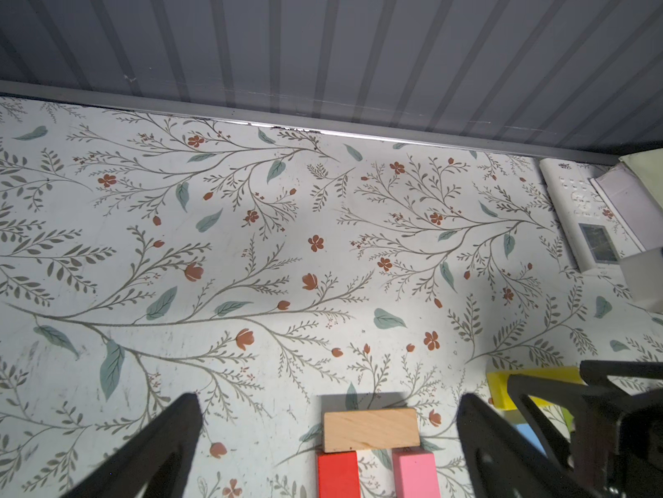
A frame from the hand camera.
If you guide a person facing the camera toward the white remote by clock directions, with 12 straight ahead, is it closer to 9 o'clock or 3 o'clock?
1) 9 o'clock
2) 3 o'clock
1) 9 o'clock

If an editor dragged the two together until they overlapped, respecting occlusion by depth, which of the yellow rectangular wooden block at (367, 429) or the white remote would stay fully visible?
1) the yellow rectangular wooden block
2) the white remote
1) the yellow rectangular wooden block

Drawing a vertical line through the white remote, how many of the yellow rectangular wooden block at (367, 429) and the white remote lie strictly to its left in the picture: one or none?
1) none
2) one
2) one

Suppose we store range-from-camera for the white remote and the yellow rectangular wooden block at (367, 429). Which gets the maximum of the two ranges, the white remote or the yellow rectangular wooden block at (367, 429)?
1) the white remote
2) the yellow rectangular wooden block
1) the white remote

